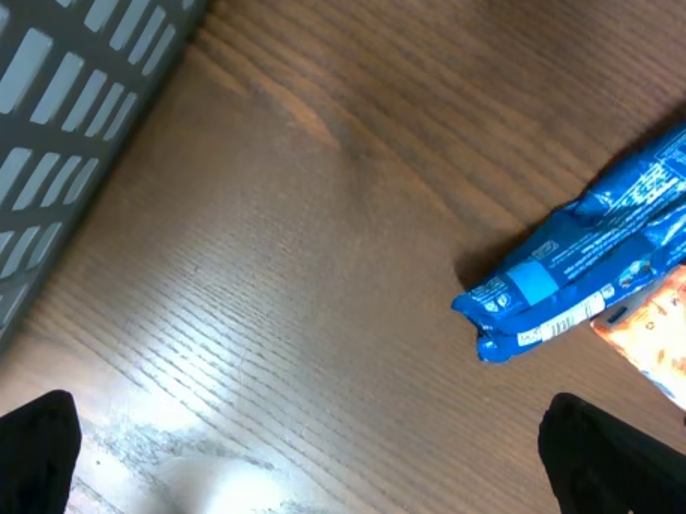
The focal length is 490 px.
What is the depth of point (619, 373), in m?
0.283
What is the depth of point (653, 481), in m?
0.066
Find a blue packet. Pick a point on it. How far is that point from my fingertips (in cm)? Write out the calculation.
Where the fingertips would meet: pixel (301, 420), depth ~ 9.5 cm
Blue packet: pixel (623, 233), depth ~ 25.6 cm
Forward = object depth - fingertip depth = 25.6 - 9.5 = 16.1 cm
Right of the fingertips ~ 16.9 cm
Down from the fingertips ~ -4.2 cm
Distance = sqrt(forward**2 + right**2 + down**2) = sqrt(16.1**2 + 16.9**2 + (-4.2)**2) = 23.7 cm
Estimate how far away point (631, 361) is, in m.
0.259
